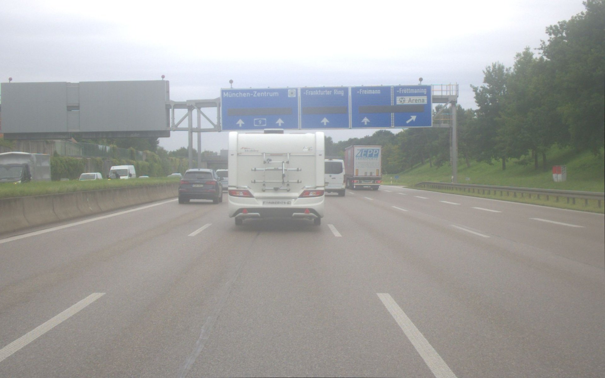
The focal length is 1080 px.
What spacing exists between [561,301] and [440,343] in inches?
150

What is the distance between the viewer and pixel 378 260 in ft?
62.0

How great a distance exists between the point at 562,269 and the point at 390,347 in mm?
8675

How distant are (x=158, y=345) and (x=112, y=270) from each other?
7.12 m

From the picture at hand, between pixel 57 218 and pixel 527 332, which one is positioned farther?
pixel 57 218

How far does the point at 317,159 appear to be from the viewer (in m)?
26.0

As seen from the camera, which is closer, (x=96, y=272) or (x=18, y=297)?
(x=18, y=297)

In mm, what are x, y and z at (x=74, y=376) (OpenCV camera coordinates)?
(-1676, 1406, 7998)

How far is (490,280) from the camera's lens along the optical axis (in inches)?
610

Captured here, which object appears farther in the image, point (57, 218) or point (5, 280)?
point (57, 218)

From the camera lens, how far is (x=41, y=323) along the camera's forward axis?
10.7 meters

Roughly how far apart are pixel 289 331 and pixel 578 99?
68.4 meters

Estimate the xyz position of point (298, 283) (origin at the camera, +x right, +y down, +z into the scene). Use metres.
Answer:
(-0.02, 1.34, 14.76)

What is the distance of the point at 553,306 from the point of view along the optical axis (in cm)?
1255

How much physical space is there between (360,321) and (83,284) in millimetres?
4716

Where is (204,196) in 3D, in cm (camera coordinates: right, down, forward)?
(-433, 51, 4859)

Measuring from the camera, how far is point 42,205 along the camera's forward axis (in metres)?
28.7

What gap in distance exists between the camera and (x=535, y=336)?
10.2 m

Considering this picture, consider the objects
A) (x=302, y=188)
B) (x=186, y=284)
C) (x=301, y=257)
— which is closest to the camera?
(x=186, y=284)

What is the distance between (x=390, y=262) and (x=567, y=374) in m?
9.93

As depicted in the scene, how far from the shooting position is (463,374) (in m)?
8.18

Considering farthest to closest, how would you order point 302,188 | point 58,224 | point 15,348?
point 58,224, point 302,188, point 15,348

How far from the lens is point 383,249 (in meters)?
21.6
